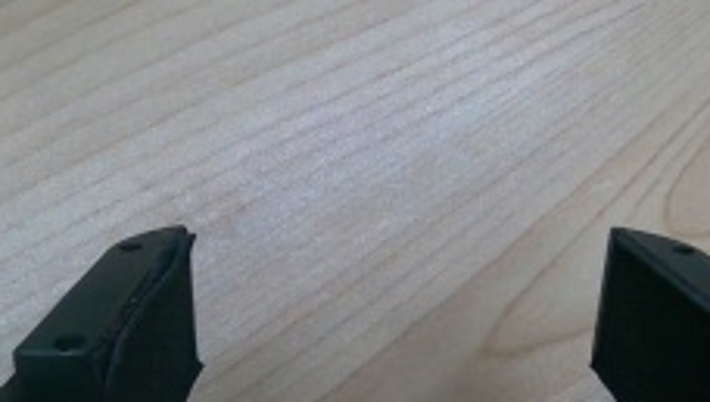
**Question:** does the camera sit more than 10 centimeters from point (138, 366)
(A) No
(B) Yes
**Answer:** A

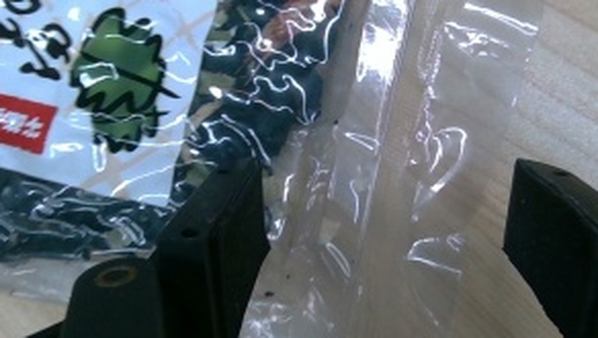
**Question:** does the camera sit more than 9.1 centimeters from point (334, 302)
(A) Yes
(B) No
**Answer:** A

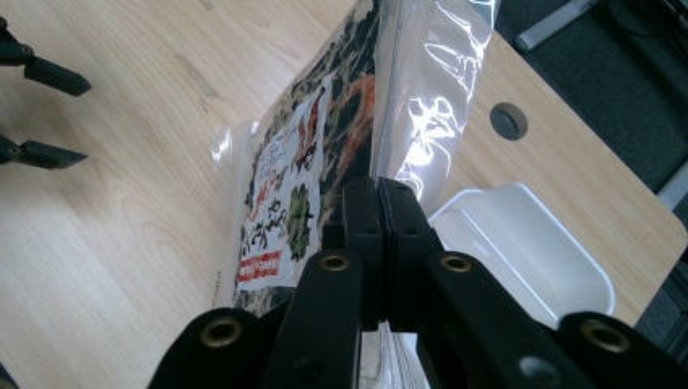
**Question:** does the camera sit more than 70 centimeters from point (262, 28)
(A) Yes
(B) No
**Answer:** B

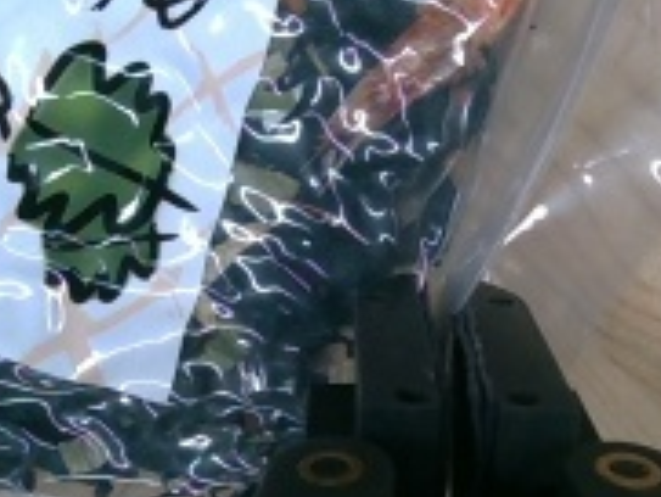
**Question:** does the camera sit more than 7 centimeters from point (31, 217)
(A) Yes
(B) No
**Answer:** A

